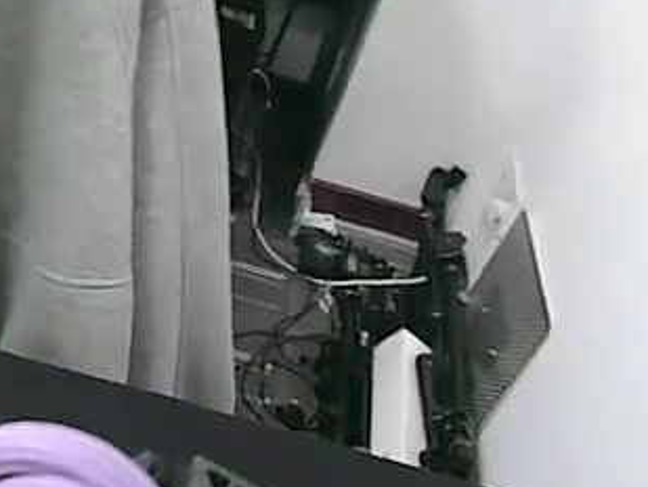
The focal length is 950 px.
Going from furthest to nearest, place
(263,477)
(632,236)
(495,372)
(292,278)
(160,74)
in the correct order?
(292,278) > (495,372) > (632,236) > (160,74) > (263,477)

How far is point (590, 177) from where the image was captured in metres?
1.24

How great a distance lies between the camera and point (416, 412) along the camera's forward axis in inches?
53.69

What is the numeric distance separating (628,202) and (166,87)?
25.93 inches

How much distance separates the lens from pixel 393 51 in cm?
168.2

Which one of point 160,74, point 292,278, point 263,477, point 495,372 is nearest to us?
point 263,477

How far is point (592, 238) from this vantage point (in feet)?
3.90

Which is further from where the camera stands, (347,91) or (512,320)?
(347,91)

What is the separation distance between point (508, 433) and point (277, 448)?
2.679 ft

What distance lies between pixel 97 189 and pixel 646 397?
61.0 centimetres

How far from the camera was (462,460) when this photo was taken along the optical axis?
4.320ft

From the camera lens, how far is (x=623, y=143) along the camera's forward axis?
1181 mm

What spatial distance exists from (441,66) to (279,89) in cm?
37.2

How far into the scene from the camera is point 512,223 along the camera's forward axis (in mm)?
1448

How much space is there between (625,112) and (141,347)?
2.347 feet

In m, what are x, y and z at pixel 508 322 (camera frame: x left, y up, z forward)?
(-0.261, -0.113, 1.372)

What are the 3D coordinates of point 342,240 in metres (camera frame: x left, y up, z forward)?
(-0.035, 0.005, 1.781)

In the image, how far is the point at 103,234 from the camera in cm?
68.7

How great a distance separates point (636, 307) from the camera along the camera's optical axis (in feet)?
3.44

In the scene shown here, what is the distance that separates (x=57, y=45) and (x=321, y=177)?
1.27 meters

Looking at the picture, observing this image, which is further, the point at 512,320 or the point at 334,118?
the point at 334,118

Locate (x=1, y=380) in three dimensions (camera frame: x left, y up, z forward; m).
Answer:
(0.177, -0.075, 0.502)
